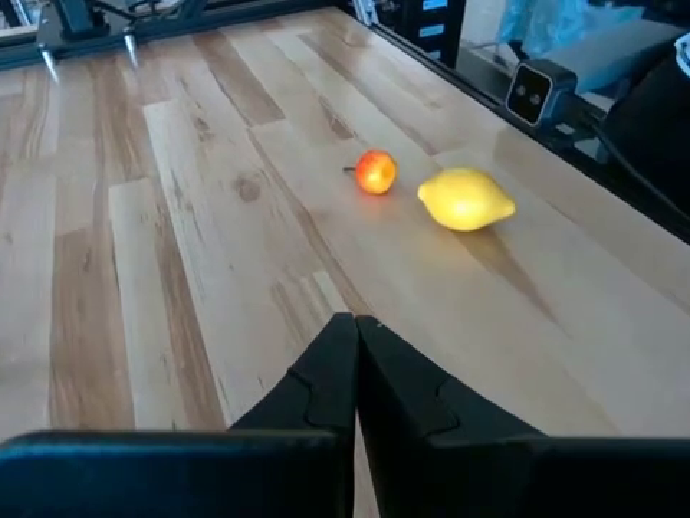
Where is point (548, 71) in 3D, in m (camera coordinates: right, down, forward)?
(0.168, -0.156, 0.399)

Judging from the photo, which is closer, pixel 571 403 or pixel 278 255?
pixel 571 403

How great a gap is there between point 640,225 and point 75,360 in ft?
1.264

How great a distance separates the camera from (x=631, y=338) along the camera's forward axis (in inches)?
10.73

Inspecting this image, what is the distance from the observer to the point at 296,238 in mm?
338

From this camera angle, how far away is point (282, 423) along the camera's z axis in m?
0.060

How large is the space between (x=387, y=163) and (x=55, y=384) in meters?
0.266

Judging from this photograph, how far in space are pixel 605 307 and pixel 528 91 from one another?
8.51 inches

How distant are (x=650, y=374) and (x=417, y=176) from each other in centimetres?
21.3

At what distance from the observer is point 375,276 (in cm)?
30.8

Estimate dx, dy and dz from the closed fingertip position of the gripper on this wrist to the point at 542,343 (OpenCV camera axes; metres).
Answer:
(0.110, 0.028, 0.161)

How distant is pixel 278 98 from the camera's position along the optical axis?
1.638 ft

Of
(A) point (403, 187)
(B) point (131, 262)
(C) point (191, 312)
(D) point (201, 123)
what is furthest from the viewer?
(D) point (201, 123)

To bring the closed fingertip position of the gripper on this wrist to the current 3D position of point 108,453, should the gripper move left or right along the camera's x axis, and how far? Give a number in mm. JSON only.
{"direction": "left", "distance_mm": 19}

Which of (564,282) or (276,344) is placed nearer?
(276,344)

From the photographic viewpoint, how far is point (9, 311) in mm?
288

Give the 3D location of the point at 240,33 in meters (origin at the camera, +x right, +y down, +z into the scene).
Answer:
(-0.148, -0.318, 0.649)

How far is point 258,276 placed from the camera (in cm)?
30.9

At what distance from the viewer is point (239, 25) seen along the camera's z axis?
680 millimetres

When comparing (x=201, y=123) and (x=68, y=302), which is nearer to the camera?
(x=68, y=302)

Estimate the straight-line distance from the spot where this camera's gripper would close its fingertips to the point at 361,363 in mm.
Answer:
23

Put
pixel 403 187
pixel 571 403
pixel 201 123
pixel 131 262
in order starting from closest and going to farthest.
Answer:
pixel 571 403
pixel 131 262
pixel 403 187
pixel 201 123

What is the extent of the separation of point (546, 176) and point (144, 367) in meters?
0.332

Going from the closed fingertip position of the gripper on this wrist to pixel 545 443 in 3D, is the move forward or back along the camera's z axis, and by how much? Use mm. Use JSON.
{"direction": "back", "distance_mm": 73}

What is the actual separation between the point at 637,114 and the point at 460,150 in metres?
0.134

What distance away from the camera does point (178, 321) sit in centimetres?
28.3

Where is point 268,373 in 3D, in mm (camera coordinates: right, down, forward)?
(-43, 64, 257)
